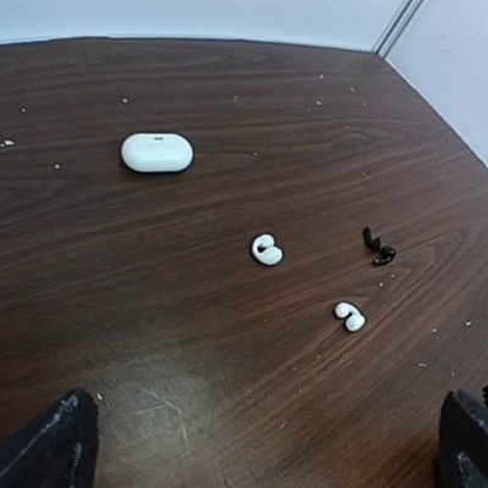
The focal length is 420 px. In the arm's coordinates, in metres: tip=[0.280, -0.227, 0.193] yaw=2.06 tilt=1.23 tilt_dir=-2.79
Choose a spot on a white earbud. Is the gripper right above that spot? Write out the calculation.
White earbud: at (266, 250)
Going straight down, the gripper lands at: (156, 479)
Offset right in the image ≈ 0.065 m
Offset up in the image ≈ 0.194 m
Image right, in the arm's axes = (cos(yaw), sin(yaw)) = (cos(2.06), sin(2.06)) = (-0.470, 0.883)
Image up, in the arm's axes = (-sin(yaw), cos(yaw)) = (-0.883, -0.470)
Move = offset right × image right + offset up × image up = 0.065 × (-0.470, 0.883) + 0.194 × (-0.883, -0.470) = (-0.202, -0.034) m
Target = tip + move = (0.280, -0.227) + (-0.202, -0.034) = (0.078, -0.261) m
Distance to move = √((-0.202)² + (-0.034)²) = 0.205 m
Lined up (within 0.02 m)? 0.205 ≥ 0.02, so no
